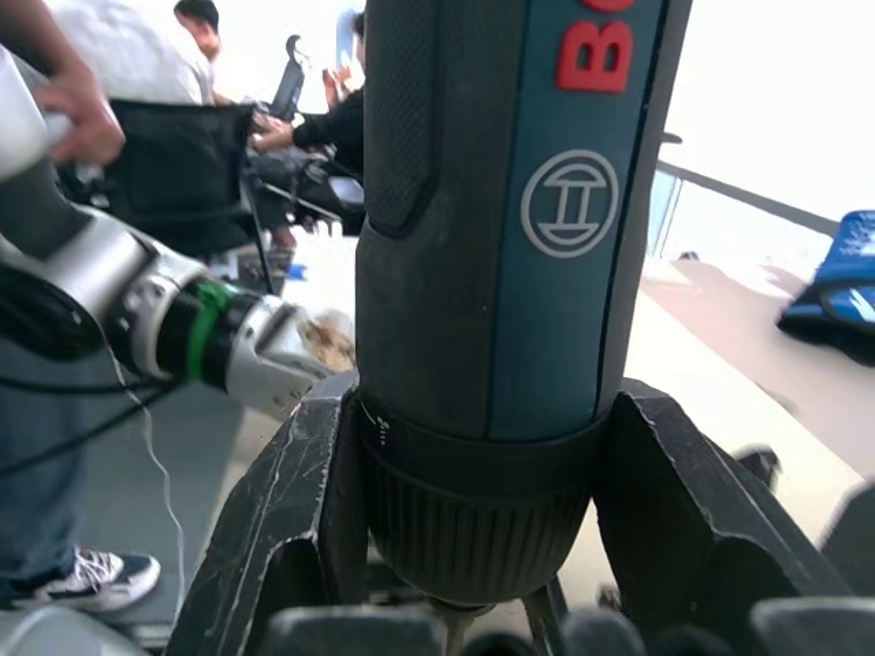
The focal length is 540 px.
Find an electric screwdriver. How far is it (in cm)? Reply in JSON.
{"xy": [514, 112], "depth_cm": 5.7}
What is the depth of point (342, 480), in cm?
6.7
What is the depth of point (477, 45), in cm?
5.6
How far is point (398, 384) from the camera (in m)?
0.070
